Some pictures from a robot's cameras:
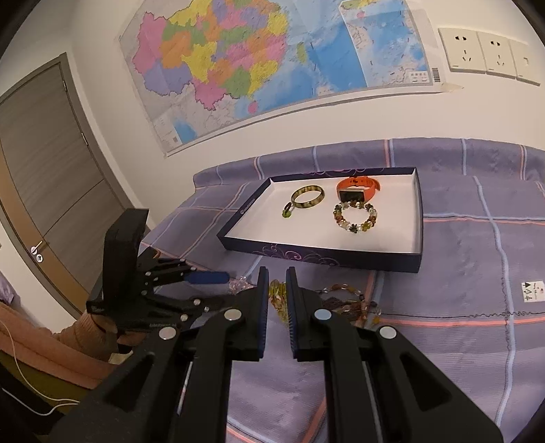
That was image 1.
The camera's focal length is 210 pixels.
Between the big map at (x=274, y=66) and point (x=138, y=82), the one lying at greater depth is point (x=138, y=82).
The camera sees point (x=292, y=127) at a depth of 0.468 metres.
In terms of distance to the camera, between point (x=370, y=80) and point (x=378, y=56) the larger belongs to point (x=370, y=80).
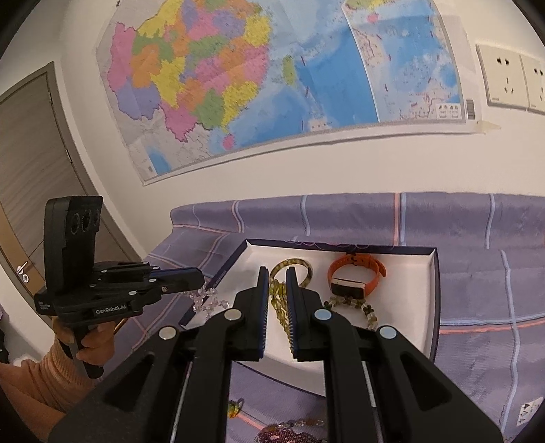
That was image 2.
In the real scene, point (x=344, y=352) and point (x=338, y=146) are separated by 0.306 metres, point to point.
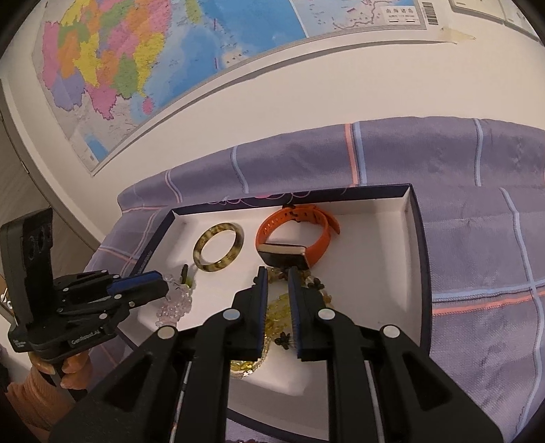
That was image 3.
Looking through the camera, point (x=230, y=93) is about 0.243 metres away.
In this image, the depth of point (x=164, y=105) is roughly 0.276 metres.
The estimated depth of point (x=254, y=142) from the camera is 0.286 metres.
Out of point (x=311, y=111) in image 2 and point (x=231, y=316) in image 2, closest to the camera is point (x=231, y=316) in image 2.
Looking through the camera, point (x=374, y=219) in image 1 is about 0.266 metres away.
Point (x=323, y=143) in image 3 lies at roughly 0.237 metres from the camera.
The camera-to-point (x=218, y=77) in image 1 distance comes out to 0.453 metres.
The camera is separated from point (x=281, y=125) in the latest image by 0.260 metres.
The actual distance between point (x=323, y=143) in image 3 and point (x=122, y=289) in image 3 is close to 0.259 metres.
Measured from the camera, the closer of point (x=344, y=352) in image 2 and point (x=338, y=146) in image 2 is point (x=344, y=352) in image 2.
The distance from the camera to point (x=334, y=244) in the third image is 0.175 metres.
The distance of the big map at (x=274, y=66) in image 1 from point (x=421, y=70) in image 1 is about 0.308 metres.
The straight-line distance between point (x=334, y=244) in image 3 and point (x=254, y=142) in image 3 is 0.188 metres.
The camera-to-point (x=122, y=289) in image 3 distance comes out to 0.139 metres.
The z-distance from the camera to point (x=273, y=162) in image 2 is 0.384 metres.
